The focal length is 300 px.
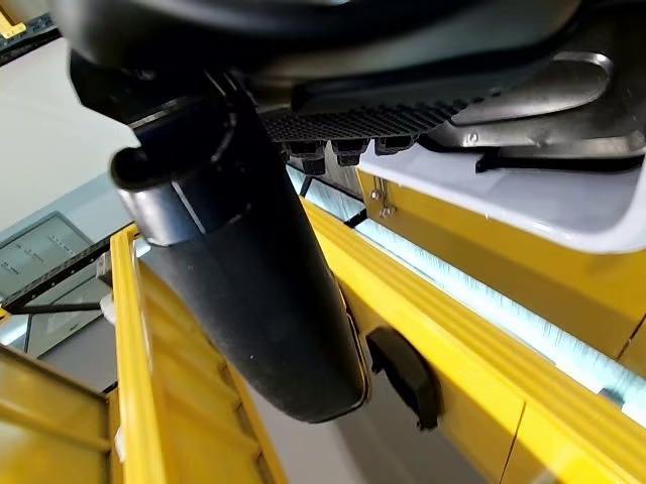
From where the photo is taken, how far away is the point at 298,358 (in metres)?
0.074

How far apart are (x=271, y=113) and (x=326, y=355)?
58 mm

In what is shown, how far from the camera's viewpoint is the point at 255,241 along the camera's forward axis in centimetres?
5.9

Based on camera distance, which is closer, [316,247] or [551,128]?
[316,247]

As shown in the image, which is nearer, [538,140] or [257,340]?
[257,340]

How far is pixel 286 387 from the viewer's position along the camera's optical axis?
0.078m

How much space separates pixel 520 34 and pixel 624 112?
0.299 m

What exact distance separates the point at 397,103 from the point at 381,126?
1.6cm

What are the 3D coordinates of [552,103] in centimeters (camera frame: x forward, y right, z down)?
(27.8, 21.2, -13.6)

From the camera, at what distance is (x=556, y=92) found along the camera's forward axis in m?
0.271

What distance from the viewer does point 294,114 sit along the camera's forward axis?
0.064m

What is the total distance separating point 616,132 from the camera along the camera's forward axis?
0.825 ft

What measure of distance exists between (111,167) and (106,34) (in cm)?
2.3

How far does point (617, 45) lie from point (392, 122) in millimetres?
282

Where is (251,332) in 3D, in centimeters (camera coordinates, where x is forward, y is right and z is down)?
(6.7, -1.5, 1.8)

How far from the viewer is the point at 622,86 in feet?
0.763

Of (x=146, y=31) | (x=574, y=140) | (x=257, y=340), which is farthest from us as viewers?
(x=574, y=140)

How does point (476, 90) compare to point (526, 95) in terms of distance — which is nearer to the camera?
point (476, 90)

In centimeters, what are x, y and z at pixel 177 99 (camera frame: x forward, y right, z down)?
(5.2, -2.5, -2.6)

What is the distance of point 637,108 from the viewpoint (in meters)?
0.232

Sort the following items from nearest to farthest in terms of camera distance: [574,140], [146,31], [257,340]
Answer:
[146,31] < [257,340] < [574,140]

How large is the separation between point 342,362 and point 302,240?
0.121ft

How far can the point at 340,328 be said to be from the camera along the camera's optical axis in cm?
8.0
